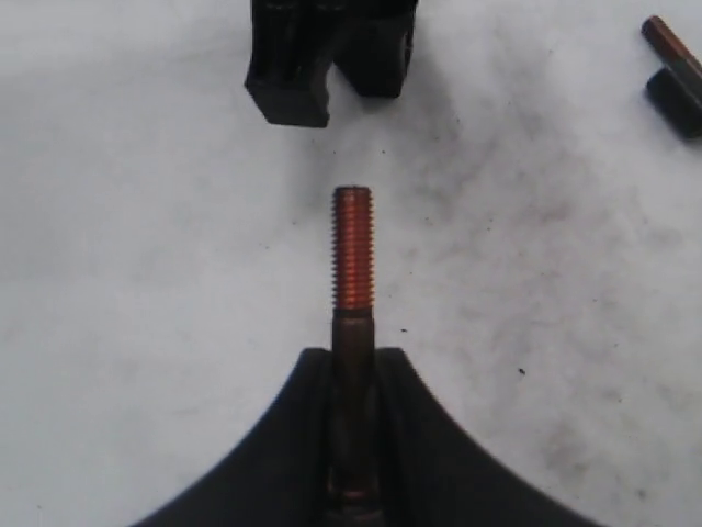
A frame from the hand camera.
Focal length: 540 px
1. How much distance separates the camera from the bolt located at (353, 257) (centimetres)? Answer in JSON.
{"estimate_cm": 10.8}
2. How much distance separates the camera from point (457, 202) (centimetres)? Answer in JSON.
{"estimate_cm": 23.7}
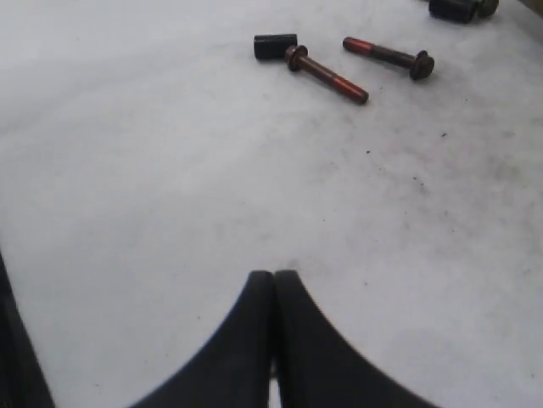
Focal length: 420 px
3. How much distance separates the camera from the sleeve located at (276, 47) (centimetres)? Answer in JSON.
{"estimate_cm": 32.8}
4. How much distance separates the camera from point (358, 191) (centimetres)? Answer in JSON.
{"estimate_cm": 24.6}
